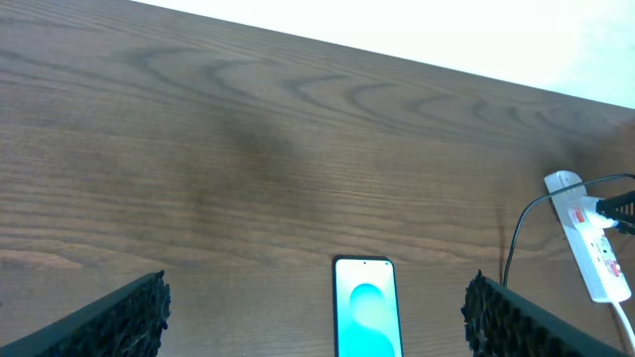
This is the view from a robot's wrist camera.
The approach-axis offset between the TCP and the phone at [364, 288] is 0.20 m.
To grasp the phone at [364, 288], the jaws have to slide right.
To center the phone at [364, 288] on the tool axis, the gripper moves 0.05 m right and 0.20 m down.
